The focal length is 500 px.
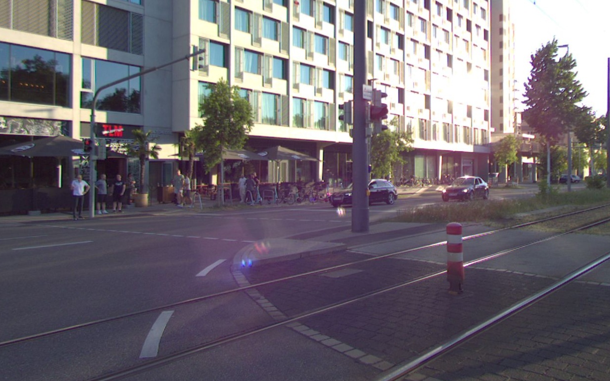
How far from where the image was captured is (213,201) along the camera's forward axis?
31066 mm

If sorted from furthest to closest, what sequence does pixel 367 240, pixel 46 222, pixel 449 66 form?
pixel 449 66 > pixel 46 222 > pixel 367 240

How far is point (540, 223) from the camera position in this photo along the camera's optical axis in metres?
14.0

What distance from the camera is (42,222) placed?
2050 cm

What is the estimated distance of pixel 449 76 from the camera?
59396 millimetres

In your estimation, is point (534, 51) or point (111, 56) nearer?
point (534, 51)

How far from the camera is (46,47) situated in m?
28.3

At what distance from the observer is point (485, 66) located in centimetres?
6758

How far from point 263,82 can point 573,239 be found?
29699mm

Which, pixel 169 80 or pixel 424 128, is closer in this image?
pixel 169 80

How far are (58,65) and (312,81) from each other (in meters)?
54.6

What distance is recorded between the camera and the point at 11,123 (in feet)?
90.3

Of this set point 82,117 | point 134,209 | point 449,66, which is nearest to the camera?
point 134,209

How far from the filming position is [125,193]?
1013 inches

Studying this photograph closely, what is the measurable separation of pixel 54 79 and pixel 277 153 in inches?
2319

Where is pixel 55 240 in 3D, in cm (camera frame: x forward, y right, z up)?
(1303, -607, -118)

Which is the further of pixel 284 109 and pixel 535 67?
pixel 284 109

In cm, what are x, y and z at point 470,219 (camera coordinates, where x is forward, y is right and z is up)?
(1406, 480, -84)

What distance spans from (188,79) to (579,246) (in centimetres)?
2760

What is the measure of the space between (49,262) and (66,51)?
23.3m

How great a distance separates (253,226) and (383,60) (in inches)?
1460

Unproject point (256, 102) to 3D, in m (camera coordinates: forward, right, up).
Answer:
(36.72, -3.48, 6.31)

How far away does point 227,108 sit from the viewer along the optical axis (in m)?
26.3
